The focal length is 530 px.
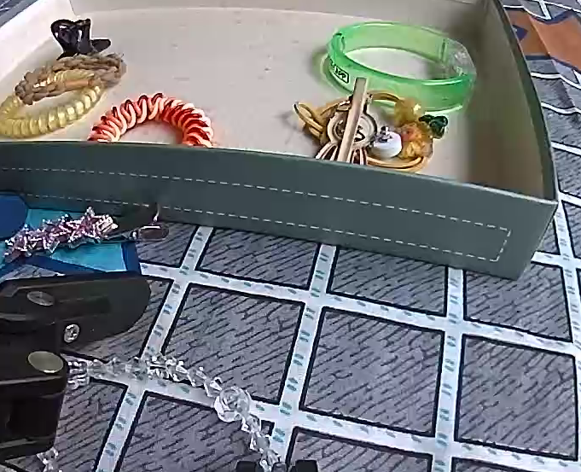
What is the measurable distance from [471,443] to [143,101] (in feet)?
0.595

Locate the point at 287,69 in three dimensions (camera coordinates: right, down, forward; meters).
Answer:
(-0.001, -0.085, 0.256)

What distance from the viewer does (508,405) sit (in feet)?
0.441

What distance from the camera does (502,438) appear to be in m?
0.128

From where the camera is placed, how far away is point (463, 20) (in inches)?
11.71

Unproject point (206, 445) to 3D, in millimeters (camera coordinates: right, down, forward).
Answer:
(-22, 54, 127)

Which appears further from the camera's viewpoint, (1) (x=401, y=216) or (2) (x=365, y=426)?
(1) (x=401, y=216)

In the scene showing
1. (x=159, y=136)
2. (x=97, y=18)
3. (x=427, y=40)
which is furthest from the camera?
(x=97, y=18)

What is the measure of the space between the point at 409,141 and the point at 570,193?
7.3 cm

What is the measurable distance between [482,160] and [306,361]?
0.119 metres

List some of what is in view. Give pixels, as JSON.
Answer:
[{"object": "clear bead chain", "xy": [183, 375]}]

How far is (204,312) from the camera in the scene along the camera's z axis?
15.7 centimetres

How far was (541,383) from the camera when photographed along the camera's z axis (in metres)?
0.138

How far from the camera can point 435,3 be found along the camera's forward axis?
0.297 m

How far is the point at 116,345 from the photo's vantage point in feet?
0.488

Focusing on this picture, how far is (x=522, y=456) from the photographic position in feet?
0.404

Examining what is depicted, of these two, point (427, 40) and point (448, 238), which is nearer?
point (448, 238)
